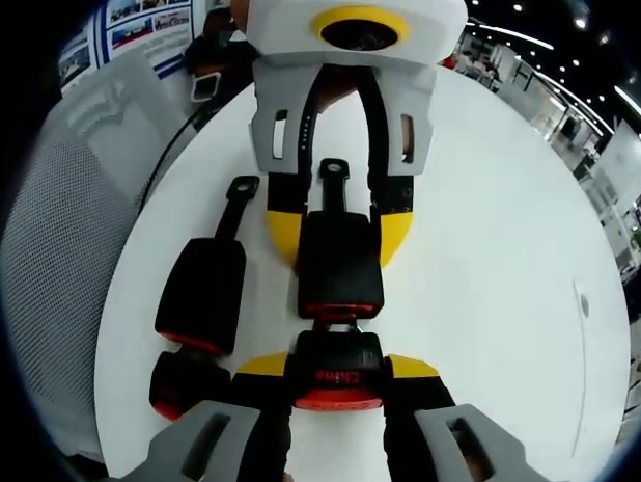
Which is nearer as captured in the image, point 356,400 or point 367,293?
point 356,400

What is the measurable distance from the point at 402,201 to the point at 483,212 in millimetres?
175

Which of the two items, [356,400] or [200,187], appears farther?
[200,187]

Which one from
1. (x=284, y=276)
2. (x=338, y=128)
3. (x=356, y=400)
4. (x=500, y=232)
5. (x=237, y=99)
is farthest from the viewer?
(x=237, y=99)

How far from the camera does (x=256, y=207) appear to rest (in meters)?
0.194

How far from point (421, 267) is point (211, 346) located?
16.6 cm

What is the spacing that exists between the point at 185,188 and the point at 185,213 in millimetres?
39

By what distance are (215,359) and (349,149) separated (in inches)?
9.99

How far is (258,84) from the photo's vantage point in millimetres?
85

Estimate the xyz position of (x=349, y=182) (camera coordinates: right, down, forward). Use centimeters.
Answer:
(2.9, -6.0, 21.8)

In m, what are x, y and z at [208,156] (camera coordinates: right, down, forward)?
(-0.139, -0.106, 0.236)

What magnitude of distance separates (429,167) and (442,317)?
188 mm

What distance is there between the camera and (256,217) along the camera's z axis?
0.188m

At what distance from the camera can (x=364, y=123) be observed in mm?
294

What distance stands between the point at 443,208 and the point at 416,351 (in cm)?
15.2

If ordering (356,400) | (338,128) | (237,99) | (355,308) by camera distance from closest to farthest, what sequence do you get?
(356,400)
(355,308)
(338,128)
(237,99)

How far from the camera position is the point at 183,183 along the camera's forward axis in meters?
0.211

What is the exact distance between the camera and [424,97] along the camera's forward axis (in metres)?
0.086

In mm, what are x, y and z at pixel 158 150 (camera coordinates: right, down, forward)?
(-223, -126, 223)

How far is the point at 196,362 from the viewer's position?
0.336ft

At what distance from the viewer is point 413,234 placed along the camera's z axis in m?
0.189

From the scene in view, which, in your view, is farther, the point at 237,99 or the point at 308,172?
the point at 237,99

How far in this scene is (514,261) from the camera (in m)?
0.181
